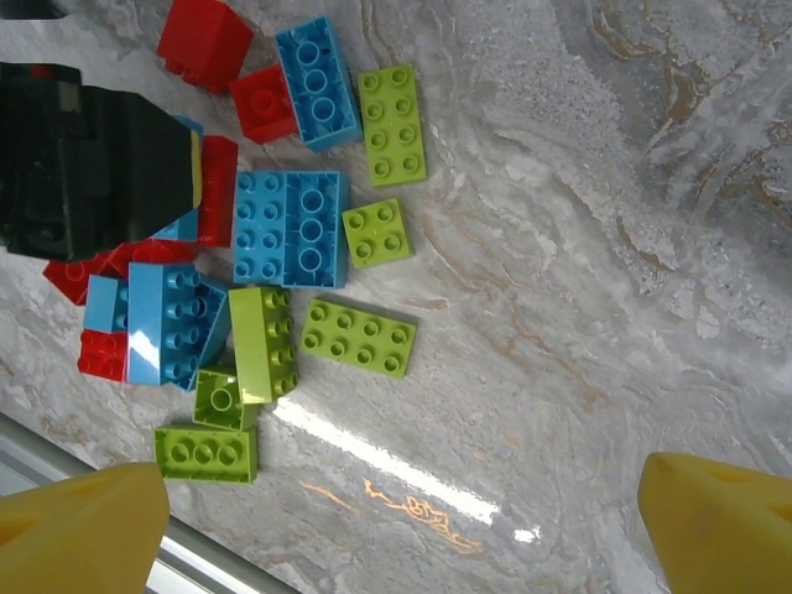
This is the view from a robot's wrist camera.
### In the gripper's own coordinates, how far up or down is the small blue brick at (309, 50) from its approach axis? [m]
Up by 0.08 metres.

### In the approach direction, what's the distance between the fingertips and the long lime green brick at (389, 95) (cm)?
22 centimetres.

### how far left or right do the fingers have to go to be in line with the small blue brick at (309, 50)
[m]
Left by 0.05 metres.

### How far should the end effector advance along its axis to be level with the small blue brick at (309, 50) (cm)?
23 centimetres.

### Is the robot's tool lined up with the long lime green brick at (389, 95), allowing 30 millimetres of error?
No.

